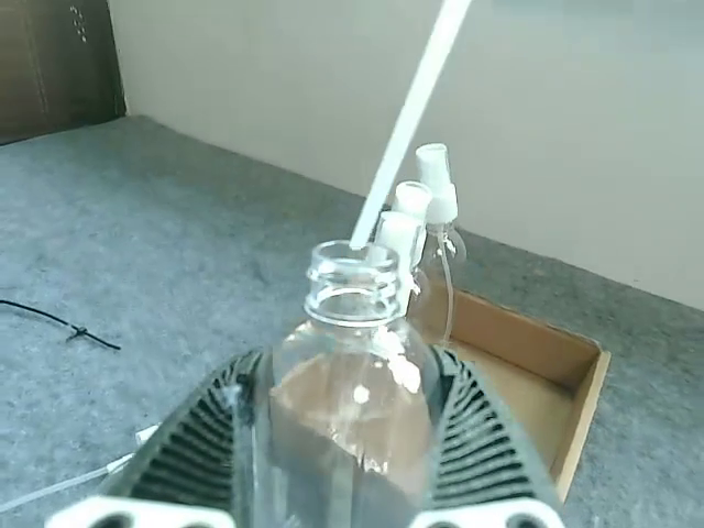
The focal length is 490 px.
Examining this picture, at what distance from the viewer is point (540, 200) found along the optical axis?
0.461 metres

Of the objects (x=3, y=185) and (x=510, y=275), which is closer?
(x=510, y=275)

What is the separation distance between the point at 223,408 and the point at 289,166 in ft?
1.743

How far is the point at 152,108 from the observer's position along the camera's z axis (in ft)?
2.266

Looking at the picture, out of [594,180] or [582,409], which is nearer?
[582,409]

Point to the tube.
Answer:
[407,122]

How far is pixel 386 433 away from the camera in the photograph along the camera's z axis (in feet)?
0.338

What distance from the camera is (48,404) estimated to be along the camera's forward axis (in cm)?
29.3

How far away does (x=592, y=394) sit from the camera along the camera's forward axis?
0.283 meters

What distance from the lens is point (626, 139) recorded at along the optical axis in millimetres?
404

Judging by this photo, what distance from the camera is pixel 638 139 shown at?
39.9 centimetres

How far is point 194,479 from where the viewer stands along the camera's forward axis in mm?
83

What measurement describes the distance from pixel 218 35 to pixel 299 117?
0.137 metres

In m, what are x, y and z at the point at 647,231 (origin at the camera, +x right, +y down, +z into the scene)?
(0.241, -0.028, 0.425)

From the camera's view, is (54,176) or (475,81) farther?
(54,176)

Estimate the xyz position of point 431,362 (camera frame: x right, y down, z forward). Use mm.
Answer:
(15, 22, 112)

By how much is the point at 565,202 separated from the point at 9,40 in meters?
0.637

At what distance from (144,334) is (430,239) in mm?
211
